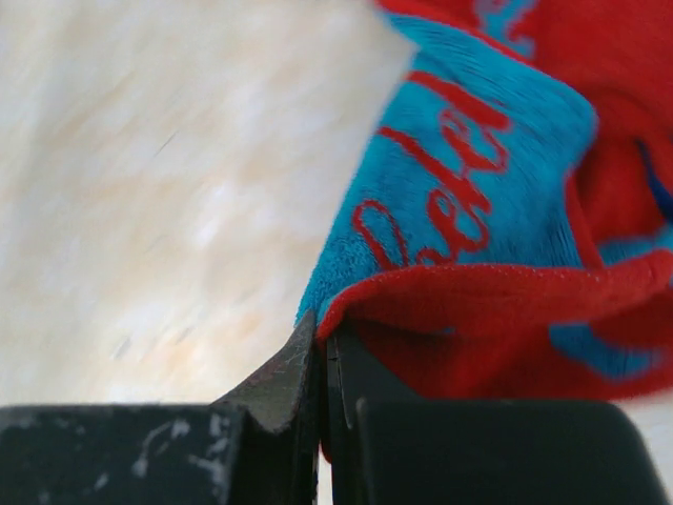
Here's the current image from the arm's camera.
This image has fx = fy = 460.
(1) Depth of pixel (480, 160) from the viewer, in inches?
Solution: 6.4 inches
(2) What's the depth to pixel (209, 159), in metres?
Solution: 0.245 metres
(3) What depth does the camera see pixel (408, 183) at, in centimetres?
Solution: 16.2 centimetres
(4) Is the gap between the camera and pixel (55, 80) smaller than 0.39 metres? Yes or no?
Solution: yes
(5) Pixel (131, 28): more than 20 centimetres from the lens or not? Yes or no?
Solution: yes
